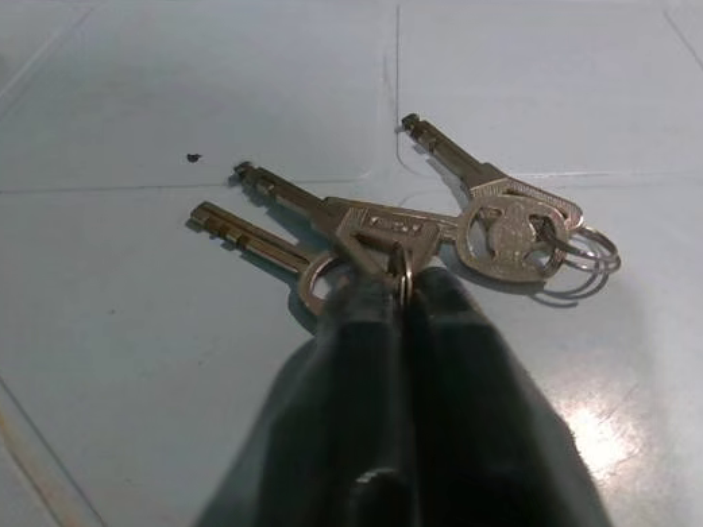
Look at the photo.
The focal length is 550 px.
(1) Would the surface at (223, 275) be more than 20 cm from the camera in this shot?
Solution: No
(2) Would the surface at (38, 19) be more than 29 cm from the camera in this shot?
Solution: No
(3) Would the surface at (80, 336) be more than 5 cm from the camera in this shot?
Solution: Yes
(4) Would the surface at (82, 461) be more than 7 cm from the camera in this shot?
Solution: Yes
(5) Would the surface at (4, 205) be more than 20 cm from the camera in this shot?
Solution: No
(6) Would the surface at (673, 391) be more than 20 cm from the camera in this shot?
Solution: No
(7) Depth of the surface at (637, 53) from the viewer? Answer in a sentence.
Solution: As far as I can tell, the surface at (637, 53) is 18.7 cm from the camera.
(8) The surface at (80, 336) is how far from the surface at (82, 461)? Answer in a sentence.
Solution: The real-world distance between the surface at (82, 461) and the surface at (80, 336) is approximately 2.5 cm.
